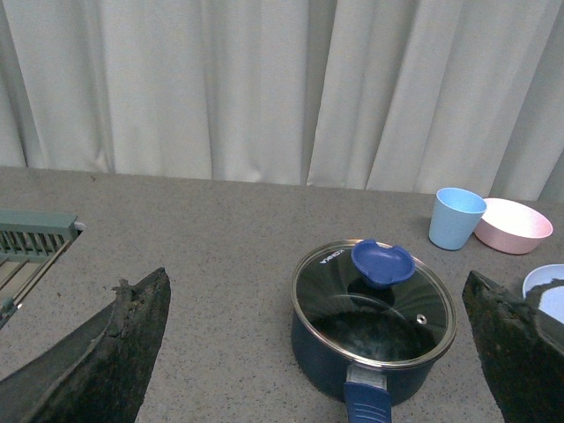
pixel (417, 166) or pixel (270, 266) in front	pixel (270, 266)
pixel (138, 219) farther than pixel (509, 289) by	8.3 cm
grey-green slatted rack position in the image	(36, 231)
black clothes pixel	black clothes not found
